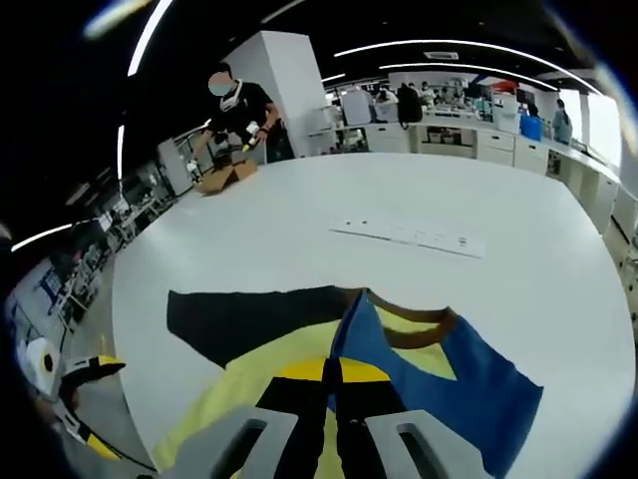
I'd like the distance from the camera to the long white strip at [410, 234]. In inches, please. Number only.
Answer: 14.7
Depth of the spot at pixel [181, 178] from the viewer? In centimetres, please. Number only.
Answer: 417.2
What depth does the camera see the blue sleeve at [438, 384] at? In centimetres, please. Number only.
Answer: 16.7
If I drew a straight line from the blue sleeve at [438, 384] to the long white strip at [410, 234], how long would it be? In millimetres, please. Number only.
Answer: 274
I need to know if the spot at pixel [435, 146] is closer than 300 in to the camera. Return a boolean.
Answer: true
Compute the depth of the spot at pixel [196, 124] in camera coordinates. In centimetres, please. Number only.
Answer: 367.2
